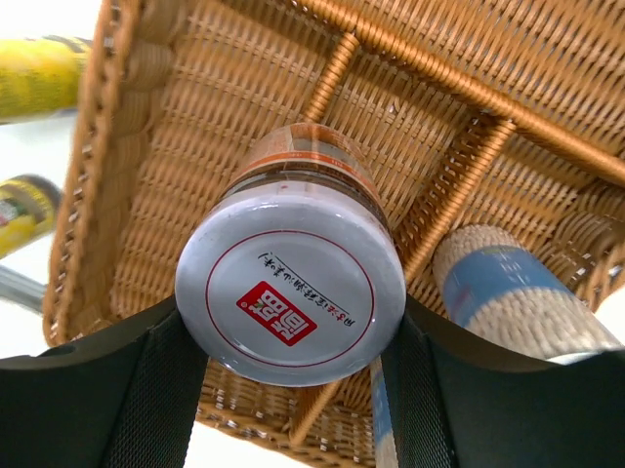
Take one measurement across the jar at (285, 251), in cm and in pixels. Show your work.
Actual size ≈ 5.8 cm
Opposite edges: (216, 204), (397, 328)
Size in the image = √((397 − 216)² + (328 − 204)²) = 219 px
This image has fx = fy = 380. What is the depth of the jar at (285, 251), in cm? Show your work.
Depth = focal length × actual size ÷ size in the image = 380 × 5.8 ÷ 219 = 10.1 cm
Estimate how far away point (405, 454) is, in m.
0.10
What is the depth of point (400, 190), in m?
0.25
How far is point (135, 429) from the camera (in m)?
0.08
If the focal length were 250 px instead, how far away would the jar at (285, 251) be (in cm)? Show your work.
Depth = focal length × actual size ÷ size in the image = 250 × 5.8 ÷ 219 = 6.6 cm
